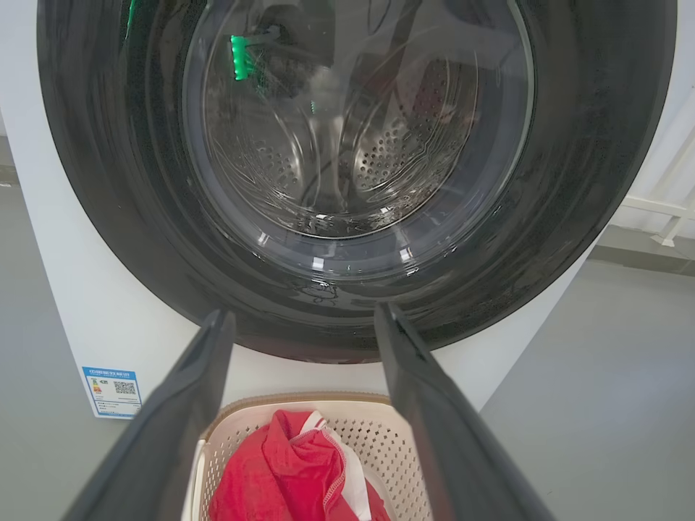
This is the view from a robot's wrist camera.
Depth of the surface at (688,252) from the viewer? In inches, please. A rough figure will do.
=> 51 inches
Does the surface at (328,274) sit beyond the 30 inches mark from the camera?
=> no
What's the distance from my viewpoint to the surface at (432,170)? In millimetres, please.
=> 369 millimetres
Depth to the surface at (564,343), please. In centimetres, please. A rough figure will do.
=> 89 centimetres
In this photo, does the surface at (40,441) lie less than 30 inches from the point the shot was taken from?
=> yes
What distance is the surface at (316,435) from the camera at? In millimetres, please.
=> 392 millimetres
